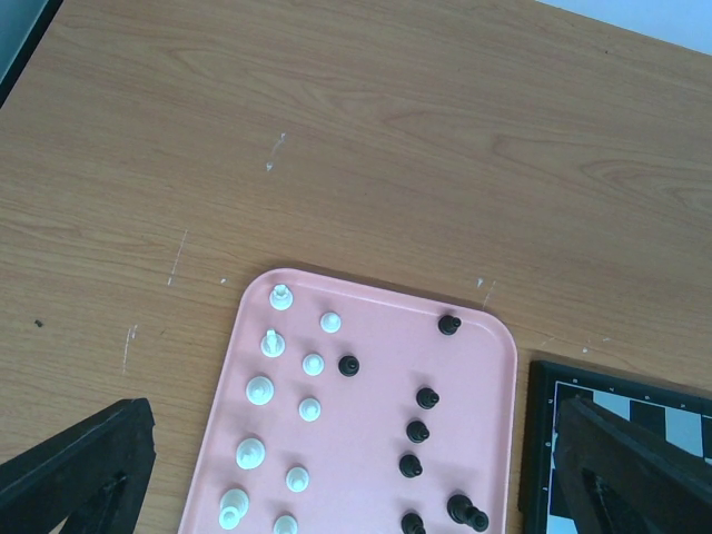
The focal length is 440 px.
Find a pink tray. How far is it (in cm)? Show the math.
Pixel: (349, 451)
Endpoints: (213, 399), (512, 421)
Span in pixels = √((512 - 213)² + (421 - 399)²) = 300 px
Actual span ≈ 22.3 cm
Distance = focal length · actual span / span in pixels = 440 · 22.3 / 300 = 32.7 cm
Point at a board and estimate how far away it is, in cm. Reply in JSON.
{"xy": [675, 416], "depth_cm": 34.6}
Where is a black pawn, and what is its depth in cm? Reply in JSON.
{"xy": [463, 512], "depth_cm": 30.3}
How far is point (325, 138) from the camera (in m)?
0.389
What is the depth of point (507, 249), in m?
0.385
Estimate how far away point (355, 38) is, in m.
0.426
